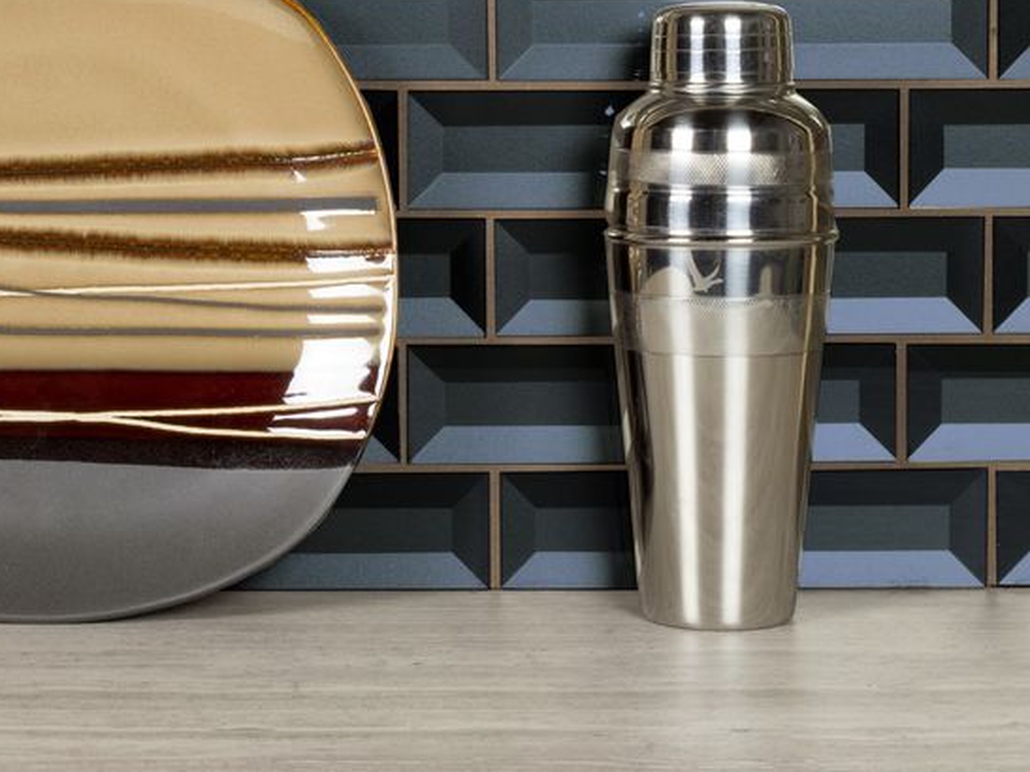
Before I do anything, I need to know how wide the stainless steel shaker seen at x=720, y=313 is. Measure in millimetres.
Just about 80 millimetres.

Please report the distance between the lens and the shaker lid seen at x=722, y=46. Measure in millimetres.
I'd estimate 871 millimetres.

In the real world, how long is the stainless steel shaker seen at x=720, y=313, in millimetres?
It measures roughly 238 millimetres.

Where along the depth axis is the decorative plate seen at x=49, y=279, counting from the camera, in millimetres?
892 millimetres from the camera.

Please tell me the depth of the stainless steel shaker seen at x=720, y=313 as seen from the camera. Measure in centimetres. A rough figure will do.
85 centimetres or so.

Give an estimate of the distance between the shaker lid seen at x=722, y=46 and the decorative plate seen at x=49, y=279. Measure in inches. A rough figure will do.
About 11 inches, straight-line.

